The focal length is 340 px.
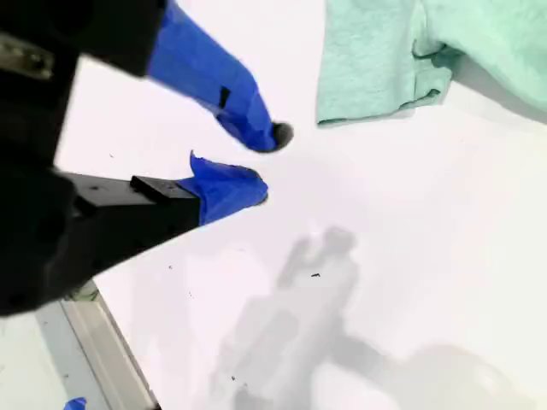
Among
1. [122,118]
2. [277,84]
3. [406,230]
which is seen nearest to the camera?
[406,230]

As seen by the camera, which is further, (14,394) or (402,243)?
(14,394)

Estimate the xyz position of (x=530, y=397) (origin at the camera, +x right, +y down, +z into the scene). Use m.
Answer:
(0.080, 0.059, 0.105)

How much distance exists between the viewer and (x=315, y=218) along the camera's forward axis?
166 millimetres

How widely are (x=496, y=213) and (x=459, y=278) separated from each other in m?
0.027

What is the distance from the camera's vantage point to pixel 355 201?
0.155 m

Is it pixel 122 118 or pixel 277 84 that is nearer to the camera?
pixel 277 84

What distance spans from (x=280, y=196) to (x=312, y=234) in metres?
0.029

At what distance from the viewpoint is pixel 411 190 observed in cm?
14.0

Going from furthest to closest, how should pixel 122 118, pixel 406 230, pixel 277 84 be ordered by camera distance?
1. pixel 122 118
2. pixel 277 84
3. pixel 406 230

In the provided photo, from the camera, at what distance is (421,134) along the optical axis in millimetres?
142

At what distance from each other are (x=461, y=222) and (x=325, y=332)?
0.243 feet

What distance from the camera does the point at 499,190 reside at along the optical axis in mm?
121

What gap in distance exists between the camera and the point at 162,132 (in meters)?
0.247

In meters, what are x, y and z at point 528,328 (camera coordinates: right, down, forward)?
(0.082, 0.039, 0.109)

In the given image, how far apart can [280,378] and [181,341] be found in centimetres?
7.7

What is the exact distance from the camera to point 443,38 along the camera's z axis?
127mm

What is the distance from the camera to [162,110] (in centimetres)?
25.2

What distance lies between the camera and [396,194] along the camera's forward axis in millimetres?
144

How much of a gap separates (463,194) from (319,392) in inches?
4.08

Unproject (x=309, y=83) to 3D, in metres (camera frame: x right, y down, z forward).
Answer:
(0.018, -0.068, 0.181)

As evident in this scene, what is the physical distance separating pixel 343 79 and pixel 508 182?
0.086 meters

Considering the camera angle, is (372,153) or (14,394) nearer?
(372,153)
